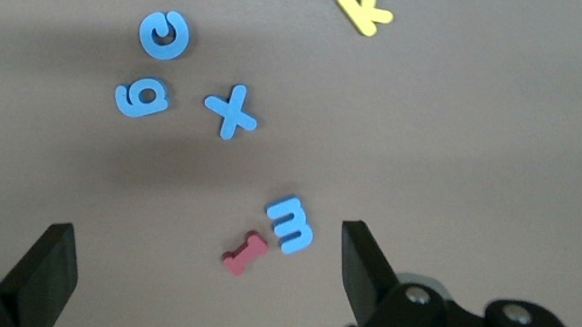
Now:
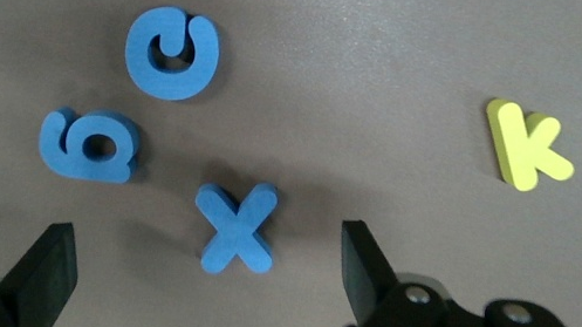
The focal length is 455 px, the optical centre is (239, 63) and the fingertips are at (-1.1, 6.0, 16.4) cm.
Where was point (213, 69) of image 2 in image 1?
[187, 35]
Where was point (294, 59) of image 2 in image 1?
[226, 14]
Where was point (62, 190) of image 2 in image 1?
[137, 125]
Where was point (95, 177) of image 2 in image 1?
[151, 111]
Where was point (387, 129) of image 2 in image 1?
[288, 31]
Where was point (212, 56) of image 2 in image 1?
[184, 29]
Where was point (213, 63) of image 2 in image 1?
[186, 32]
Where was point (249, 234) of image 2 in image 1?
[239, 111]
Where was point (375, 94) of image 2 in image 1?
[275, 15]
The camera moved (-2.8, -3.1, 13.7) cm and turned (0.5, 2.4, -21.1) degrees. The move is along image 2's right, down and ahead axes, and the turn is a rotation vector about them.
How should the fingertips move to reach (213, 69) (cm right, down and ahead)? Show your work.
In image 1: (187, 35)
Lens distortion: small
Corrected for the turn = (187, 35) rotated by (-0.5, -2.4, 21.1) degrees = (181, 18)
Shift in y = 18 - 69 = -51 px
Pixels from centre = 18 - 63 = -45 px
Depth = (focal length * move down - pixels from centre * move ahead) / shift = (455 * (-3.1) - (-45) * 13.7) / (-51) = (-1410.5 - (-616.5)) / (-51) = -794 / (-51) = 15.6 cm
Right of the camera = (x - centre x) * depth / focal length = (213 - 239) * 15.6 / 455 = -0.9 cm
Down from the camera = (y - centre y) * depth / focal length = (69 - 63) * 15.6 / 455 = 0.2 cm
Offset = (right, down, depth) - fingertips = (-0.9, 0.2, 15.6) - (-1.1, 6.0, 16.4) = (0.2, -5.8, -0.8) cm
If I closed now, would that point be between the fingertips? no
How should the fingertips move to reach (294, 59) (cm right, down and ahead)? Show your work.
In image 1: (226, 14)
Lens distortion: small
Corrected for the turn = (226, 14) rotated by (-0.5, -2.4, 21.1) degrees = (225, 13)
Shift in x = 225 - 294 = -69 px
Pixels from centre = 225 - 239 = -14 px
Depth = (focal length * move right - pixels from centre * move ahead) / shift = (455 * (-2.8) - (-14) * 13.7) / (-69) = (-1274 - (-191.8)) / (-69) = -1082.2 / (-69) = 15.7 cm
Right of the camera = (x - centre x) * depth / focal length = (294 - 239) * 15.7 / 455 = 1.9 cm
Down from the camera = (y - centre y) * depth / focal length = (59 - 63) * 15.7 / 455 = -0.1 cm
Offset = (right, down, depth) - fingertips = (1.9, -0.1, 15.7) - (-1.1, 6.0, 16.4) = (3.0, -6.1, -0.7) cm
If I closed now, would that point be between the fingertips? no
